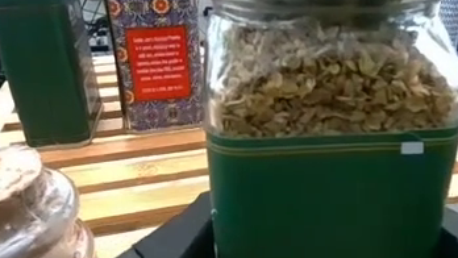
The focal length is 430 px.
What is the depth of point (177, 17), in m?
0.204
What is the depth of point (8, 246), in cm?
7.9
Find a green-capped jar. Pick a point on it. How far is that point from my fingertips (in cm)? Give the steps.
Where the fingertips would meet: pixel (312, 216), depth ≈ 10.9 cm
Green-capped jar: pixel (332, 173), depth ≈ 6.6 cm
Ahead = object depth − fingertip depth = 6.6 − 10.9 = -4.3 cm
Right of the fingertips ≈ -0.1 cm
Down from the fingertips ≈ -1.4 cm
Distance = √(ahead² + right² + down²) = √((-4.3)² + (-0.1)² + (-1.4)²) = 4.5 cm
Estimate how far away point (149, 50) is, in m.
0.207
